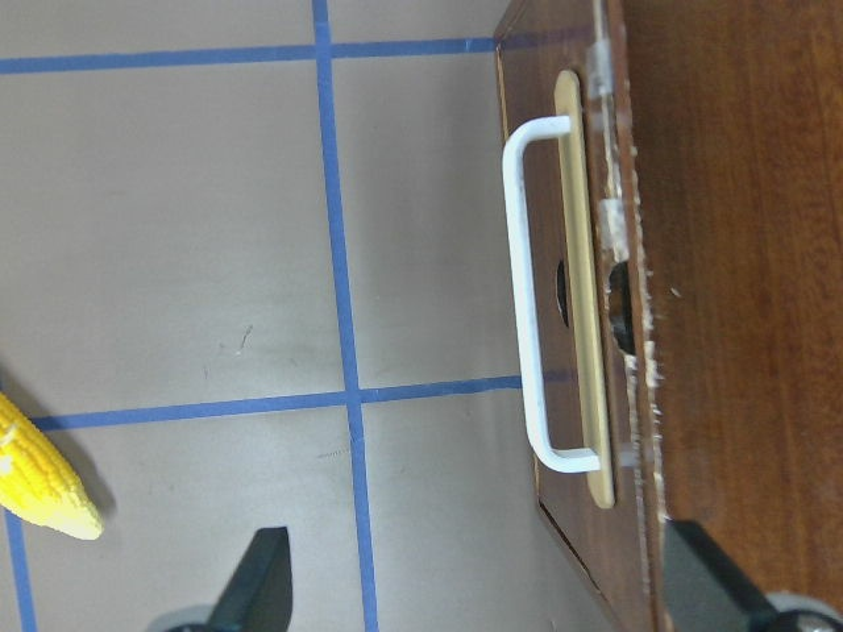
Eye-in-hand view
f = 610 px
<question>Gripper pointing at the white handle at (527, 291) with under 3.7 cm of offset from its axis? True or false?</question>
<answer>false</answer>
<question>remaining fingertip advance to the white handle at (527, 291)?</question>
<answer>13.4 cm</answer>
